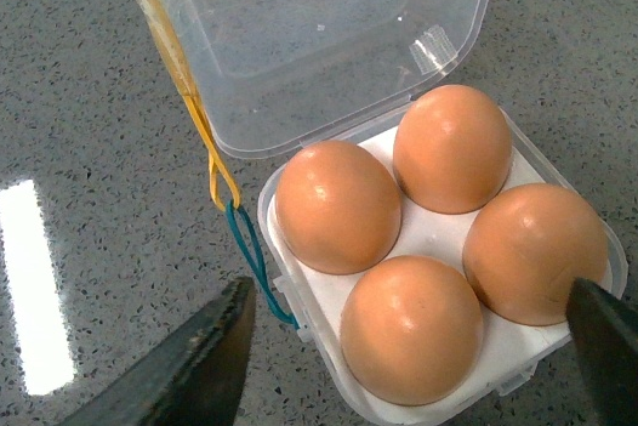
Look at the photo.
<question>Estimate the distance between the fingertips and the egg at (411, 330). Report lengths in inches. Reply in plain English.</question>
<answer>Straight-line range from the fingertips to the egg at (411, 330): 1.3 in.</answer>
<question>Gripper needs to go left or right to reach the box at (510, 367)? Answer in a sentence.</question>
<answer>To bring the tool in line with the box at (510, 367), nudge it right.</answer>
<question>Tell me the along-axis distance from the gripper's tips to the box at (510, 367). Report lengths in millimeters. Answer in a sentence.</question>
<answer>Projected onto the approach axis, the distance from the fingertips to the box at (510, 367) comes to 20 mm.</answer>
